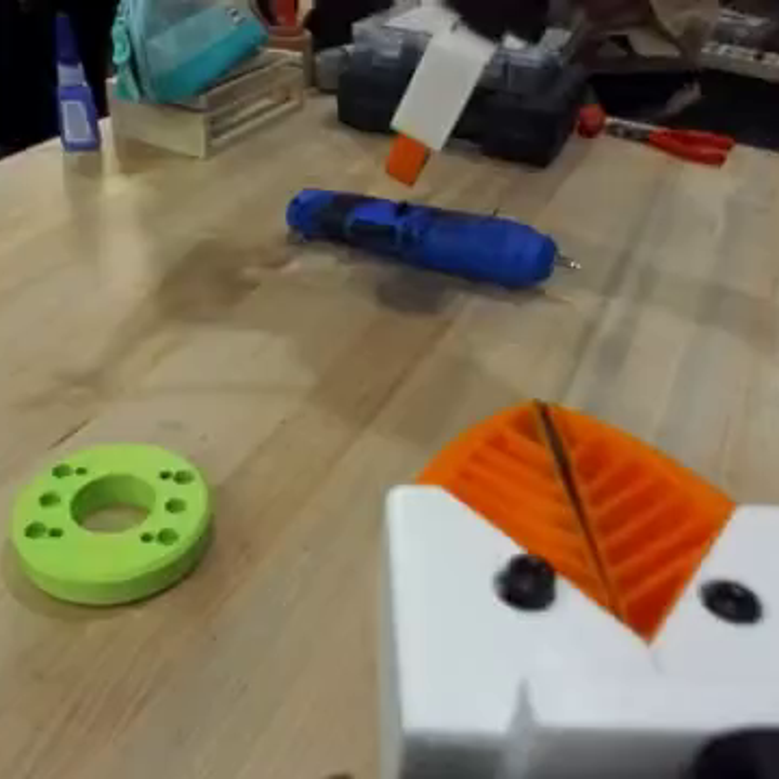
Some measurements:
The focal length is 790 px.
The real-world length of the screwdriver at pixel (477, 247) comes to approximately 229 millimetres.
Seen from the camera, of the dark toolbox and the screwdriver at pixel (477, 247) the further one is the dark toolbox.
Edge to edge, the screwdriver at pixel (477, 247) spans 43 millimetres.
